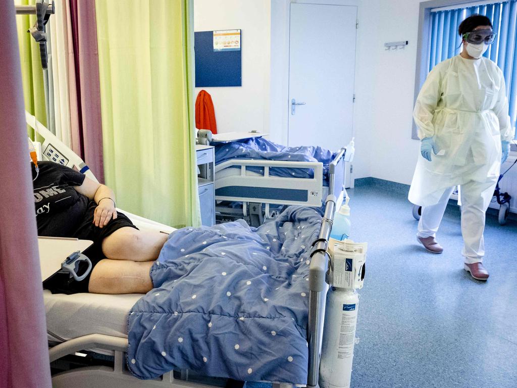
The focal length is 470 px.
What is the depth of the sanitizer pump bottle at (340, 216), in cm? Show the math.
Edge pixels: (348, 196), (338, 240)
Real size ≈ 22.3 cm
Apparent size = √((348 - 338)² + (240 - 196)²) = 45 px
Depth = focal length · real size / apparent size = 470 · 22.3 / 45 = 232.9 cm
